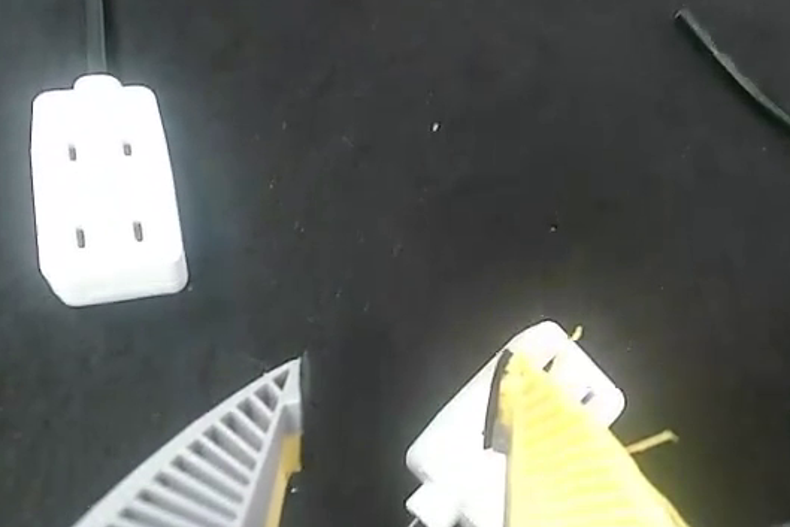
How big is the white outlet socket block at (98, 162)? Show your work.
Real size: about 5.8 cm
Endpoints: (86, 77), (118, 300)
Size in pixels = sqrt((118 - 86)^2 + (300 - 77)^2) = 225 px
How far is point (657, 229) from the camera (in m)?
0.224
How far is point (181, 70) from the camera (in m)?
0.202
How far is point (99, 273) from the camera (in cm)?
15.3
